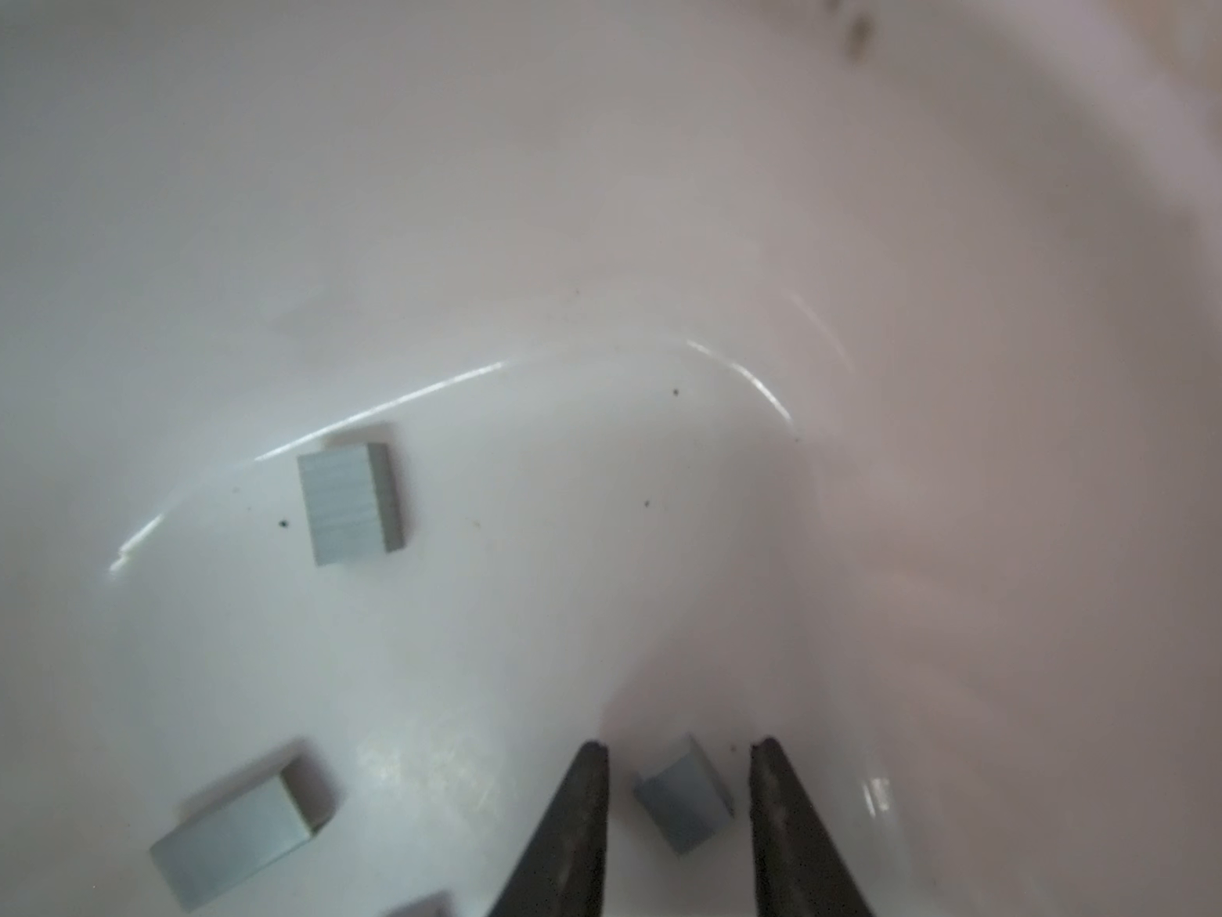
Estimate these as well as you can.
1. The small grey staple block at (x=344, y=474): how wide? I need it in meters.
approximately 0.015 m
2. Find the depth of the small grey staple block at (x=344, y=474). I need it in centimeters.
approximately 9.0 cm
